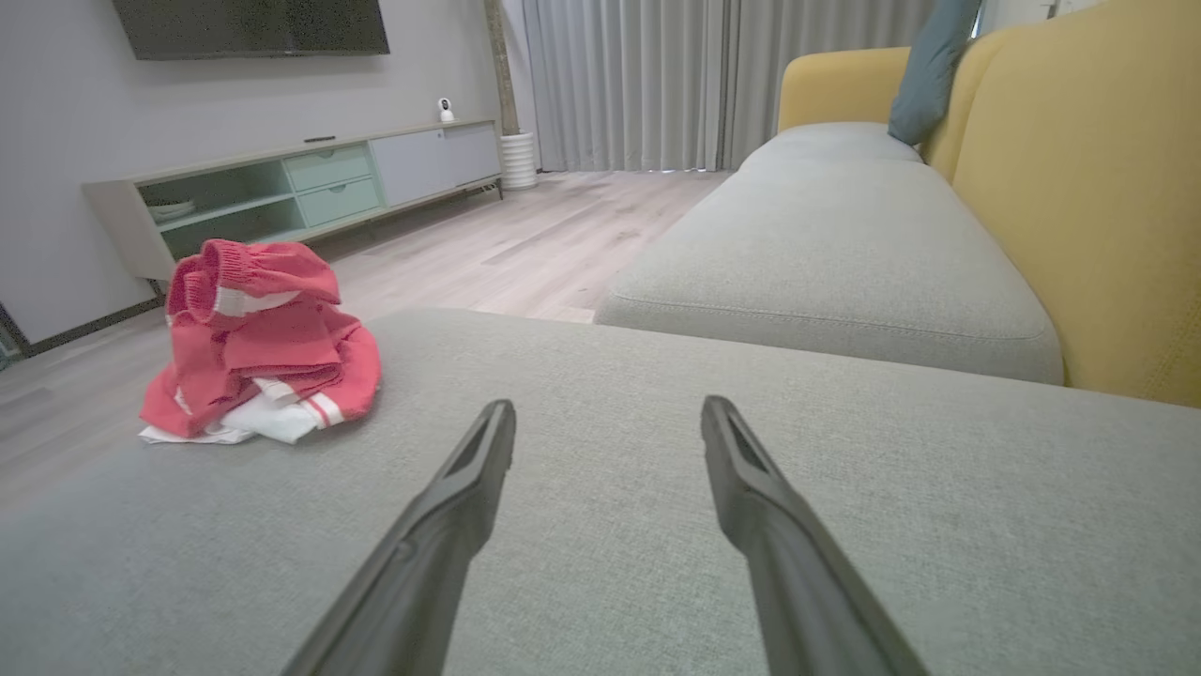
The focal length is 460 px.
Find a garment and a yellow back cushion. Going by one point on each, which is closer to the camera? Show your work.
Garment: at (268, 374), depth ≈ 36.0 cm
Yellow back cushion: at (1077, 172), depth ≈ 55.0 cm
Compare the depths: 36.0 < 55.0
Closer: garment
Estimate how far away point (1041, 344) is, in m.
0.479
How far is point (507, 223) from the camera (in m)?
2.557
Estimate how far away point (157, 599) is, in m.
0.245
